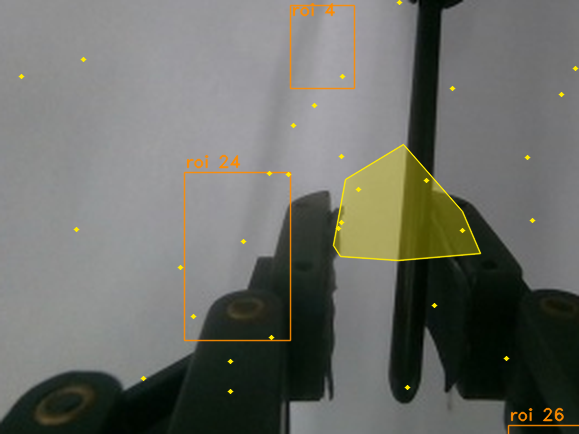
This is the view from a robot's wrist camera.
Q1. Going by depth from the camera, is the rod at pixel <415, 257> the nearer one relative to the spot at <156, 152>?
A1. Yes

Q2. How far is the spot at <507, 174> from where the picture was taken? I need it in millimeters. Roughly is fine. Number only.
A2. 159

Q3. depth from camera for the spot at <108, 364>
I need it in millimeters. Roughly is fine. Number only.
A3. 149

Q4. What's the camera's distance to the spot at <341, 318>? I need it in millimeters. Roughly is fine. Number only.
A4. 151

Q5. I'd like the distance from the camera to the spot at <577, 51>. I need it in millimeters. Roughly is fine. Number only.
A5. 168

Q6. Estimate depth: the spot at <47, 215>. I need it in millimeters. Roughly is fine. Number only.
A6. 157

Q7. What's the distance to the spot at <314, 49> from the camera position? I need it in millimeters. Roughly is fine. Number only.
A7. 168

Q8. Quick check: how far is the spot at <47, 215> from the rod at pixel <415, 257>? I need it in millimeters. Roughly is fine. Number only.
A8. 120

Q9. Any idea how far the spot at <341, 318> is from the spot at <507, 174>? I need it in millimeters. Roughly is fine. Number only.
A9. 76

